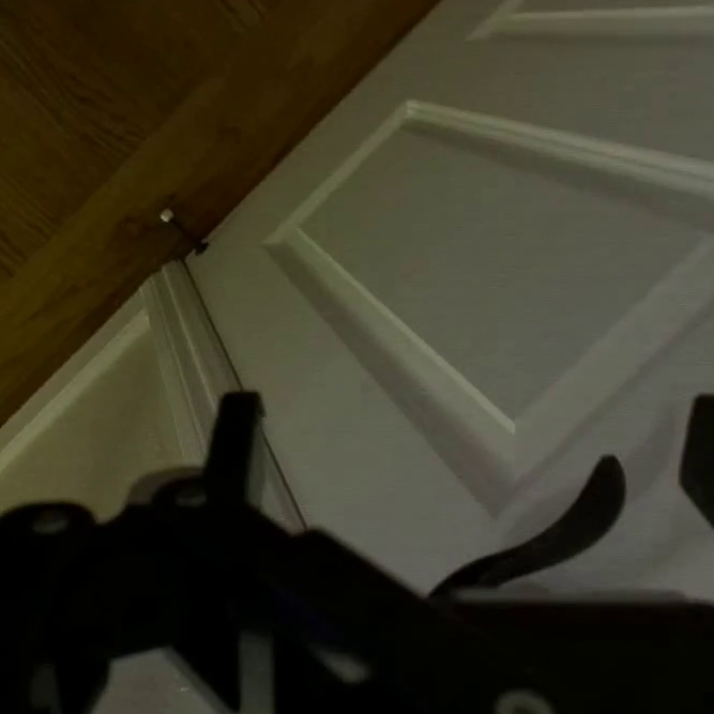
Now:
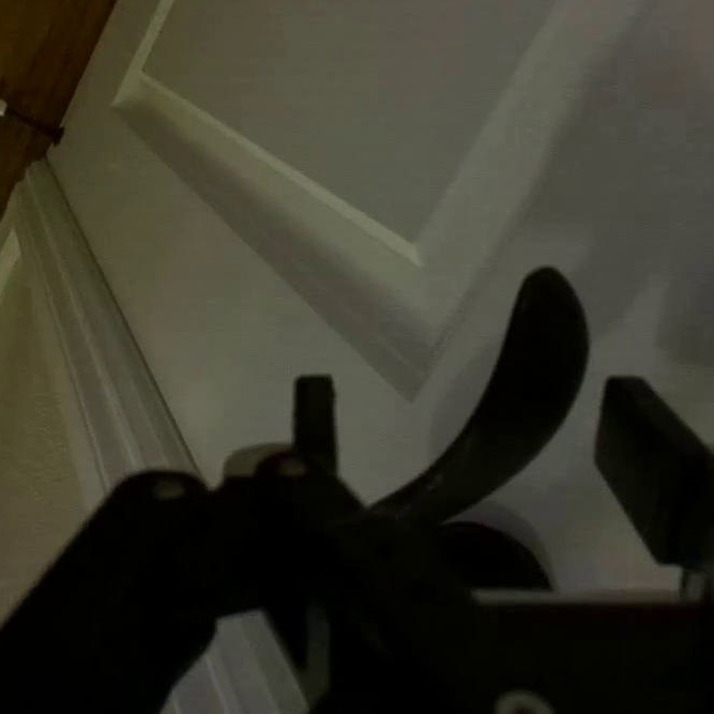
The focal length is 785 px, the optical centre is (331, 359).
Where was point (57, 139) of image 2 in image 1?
[199, 250]
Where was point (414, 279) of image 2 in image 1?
[509, 442]
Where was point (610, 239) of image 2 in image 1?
[644, 451]
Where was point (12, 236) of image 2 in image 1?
[142, 314]
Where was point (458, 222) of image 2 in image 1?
[547, 414]
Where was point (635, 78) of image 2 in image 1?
[677, 363]
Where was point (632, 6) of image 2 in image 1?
[684, 321]
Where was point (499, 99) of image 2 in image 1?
[589, 346]
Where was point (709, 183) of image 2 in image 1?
hidden
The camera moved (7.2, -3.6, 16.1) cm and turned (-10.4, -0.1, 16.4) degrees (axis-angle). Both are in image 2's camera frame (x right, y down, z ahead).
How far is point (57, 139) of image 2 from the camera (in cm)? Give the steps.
In image 1: (199, 250)
Lens distortion: small
Without the rotation = (199, 250) rotated by (10.4, 0.1, -16.4) degrees = (148, 146)
Shift in x = 148 - 57 = 91 px
Pixels from centre = 148 - 331 = -183 px
Depth = (focal length * move right - pixels from centre * move ahead) / shift = (785 * 7.2 - (-183) * 16.1) / 91 = (5652 - (-2946.3)) / 91 = 8598.3 / 91 = 94.5 cm
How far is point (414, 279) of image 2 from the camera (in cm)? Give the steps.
In image 1: (509, 442)
Lens distortion: small
Without the rotation = (509, 442) rotated by (10.4, 0.1, -16.4) degrees = (507, 247)
Shift in x = 507 - 414 = 93 px
Pixels from centre = 507 - 331 = 176 px
Depth = (focal length * move right - pixels from centre * move ahead) / shift = (785 * 7.2 - 176 * 16.1) / 93 = (5652 - 2833.6) / 93 = 2818.4 / 93 = 30.3 cm
